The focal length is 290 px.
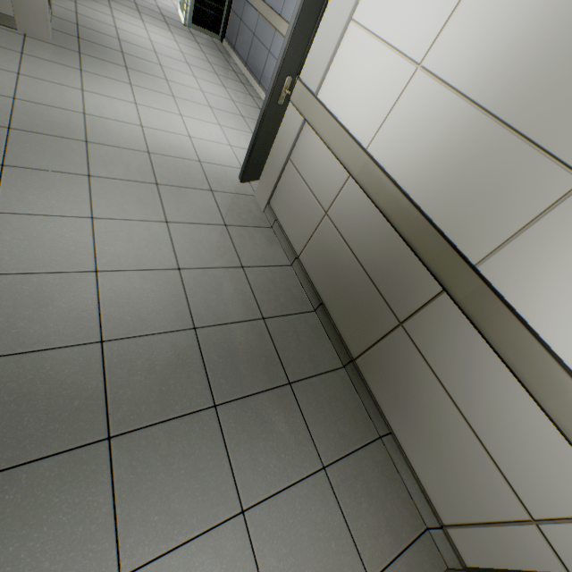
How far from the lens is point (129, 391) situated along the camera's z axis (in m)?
1.46

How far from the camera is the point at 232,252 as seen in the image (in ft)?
7.89

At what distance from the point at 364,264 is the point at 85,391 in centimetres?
172

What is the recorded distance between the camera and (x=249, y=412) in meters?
1.64

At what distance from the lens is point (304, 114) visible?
2.27 metres

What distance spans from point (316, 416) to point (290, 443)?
250 millimetres

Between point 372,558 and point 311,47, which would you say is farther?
point 311,47

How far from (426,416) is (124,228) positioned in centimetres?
235

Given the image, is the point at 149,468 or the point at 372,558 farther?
the point at 372,558

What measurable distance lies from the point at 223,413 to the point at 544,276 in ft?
5.35

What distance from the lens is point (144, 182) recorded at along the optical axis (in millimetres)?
2500

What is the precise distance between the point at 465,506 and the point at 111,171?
10.9ft

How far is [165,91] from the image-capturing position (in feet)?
12.5

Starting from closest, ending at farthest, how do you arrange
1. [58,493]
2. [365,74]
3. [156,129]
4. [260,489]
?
1. [58,493]
2. [260,489]
3. [365,74]
4. [156,129]

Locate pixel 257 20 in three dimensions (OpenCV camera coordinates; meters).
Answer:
(-0.52, -4.87, 5.24)

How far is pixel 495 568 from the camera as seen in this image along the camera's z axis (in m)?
1.37

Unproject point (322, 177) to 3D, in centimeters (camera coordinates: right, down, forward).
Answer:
(28, -84, 222)

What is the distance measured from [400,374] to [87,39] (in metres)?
5.49

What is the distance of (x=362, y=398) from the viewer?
199 centimetres

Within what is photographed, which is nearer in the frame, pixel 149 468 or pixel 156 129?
pixel 149 468

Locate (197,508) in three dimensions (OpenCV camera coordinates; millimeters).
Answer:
(-398, 999, 1281)

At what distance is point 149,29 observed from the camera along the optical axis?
5.10 meters

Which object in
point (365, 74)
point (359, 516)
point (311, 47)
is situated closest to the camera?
point (359, 516)
